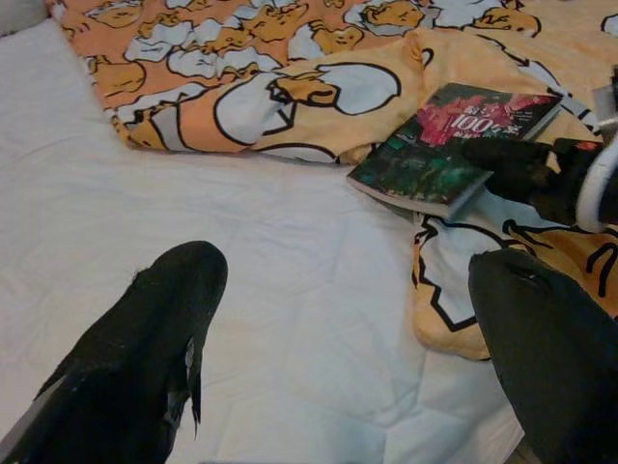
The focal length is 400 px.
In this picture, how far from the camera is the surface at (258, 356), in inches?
roughly 13.0 inches
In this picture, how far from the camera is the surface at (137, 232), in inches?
roughly 17.2 inches
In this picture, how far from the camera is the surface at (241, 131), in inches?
roughly 18.7 inches
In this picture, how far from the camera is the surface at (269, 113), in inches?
roughly 18.3 inches
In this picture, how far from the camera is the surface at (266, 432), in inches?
roughly 11.5 inches
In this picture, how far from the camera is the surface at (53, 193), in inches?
roughly 19.5 inches
